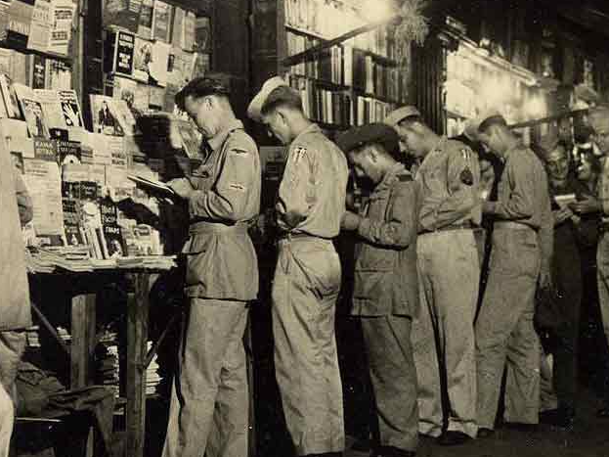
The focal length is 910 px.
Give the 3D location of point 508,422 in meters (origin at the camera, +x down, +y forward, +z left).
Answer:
(1.33, 6.31, -1.40)

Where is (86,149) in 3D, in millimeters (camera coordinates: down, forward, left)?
(-484, 5535, 1332)

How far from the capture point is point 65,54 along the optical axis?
220 inches

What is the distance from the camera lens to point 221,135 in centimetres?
470

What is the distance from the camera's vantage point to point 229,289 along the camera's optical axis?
448 cm

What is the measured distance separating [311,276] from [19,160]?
1771mm

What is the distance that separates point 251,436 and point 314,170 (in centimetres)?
152

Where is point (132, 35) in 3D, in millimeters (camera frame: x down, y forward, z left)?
(-1293, 6093, 1155)

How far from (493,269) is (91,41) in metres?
3.06

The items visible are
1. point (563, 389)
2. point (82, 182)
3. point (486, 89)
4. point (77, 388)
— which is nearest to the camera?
point (77, 388)

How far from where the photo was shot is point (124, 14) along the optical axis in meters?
6.07

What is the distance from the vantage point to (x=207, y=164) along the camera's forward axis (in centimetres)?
471

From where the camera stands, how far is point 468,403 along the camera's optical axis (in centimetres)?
582

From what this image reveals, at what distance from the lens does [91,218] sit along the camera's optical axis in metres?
5.50

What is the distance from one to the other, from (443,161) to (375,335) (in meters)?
1.34

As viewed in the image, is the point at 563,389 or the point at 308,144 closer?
the point at 308,144

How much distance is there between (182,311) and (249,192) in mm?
733

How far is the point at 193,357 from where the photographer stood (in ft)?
14.6

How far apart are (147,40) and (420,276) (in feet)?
8.05

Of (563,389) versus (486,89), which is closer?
(563,389)

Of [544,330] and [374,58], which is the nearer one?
[544,330]

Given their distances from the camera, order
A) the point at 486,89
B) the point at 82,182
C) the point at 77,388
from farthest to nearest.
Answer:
the point at 486,89 > the point at 82,182 > the point at 77,388

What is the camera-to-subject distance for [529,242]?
6.25 m
